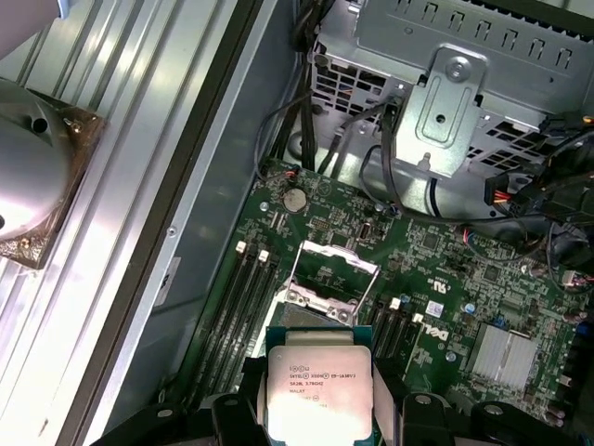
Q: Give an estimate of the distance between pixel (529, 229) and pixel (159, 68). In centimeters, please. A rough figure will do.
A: Roughly 37 centimeters in a straight line.
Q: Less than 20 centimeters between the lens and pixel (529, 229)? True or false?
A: false
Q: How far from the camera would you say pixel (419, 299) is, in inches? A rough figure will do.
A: It's 12 inches away.
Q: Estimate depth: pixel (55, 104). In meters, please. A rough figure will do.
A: Pixel (55, 104) sits about 0.35 meters away.
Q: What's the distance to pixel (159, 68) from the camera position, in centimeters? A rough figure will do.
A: Roughly 35 centimeters.
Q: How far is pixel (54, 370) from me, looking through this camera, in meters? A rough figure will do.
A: Its depth is about 0.34 meters.
